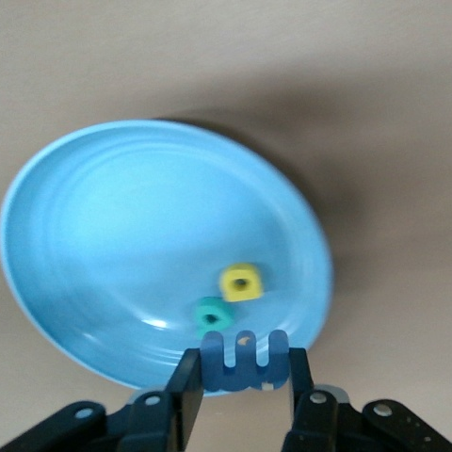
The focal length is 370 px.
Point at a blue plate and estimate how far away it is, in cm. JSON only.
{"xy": [104, 235], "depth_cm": 23.4}
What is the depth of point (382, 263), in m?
0.240
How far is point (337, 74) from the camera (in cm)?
19.2
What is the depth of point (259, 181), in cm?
20.7
